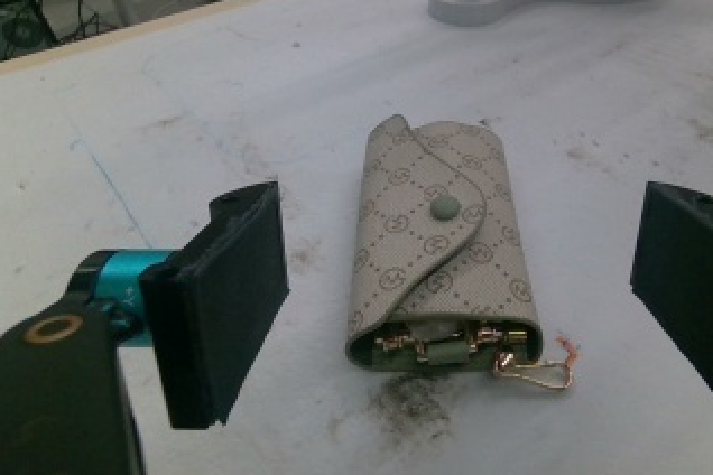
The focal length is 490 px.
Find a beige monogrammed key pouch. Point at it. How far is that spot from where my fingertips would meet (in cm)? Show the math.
Where the fingertips would meet: pixel (458, 238), depth ≈ 11.4 cm
Beige monogrammed key pouch: pixel (442, 296), depth ≈ 15.1 cm
Forward = object depth - fingertip depth = 15.1 - 11.4 = 3.7 cm
Right of the fingertips ≈ -0.2 cm
Down from the fingertips ≈ 2.1 cm
Distance = √(forward² + right² + down²) = √(3.7² + (-0.2)² + 2.1²) = 4.3 cm
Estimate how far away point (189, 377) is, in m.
0.071
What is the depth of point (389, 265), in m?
0.157
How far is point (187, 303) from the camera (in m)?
0.067
